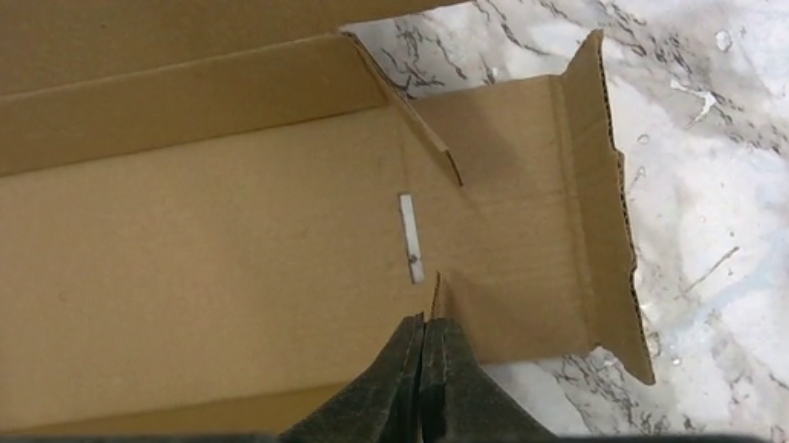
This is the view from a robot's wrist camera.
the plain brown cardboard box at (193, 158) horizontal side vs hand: left
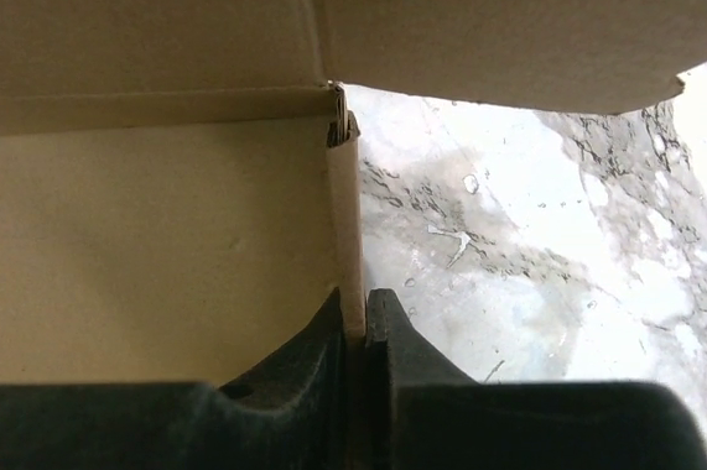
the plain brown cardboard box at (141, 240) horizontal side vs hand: left
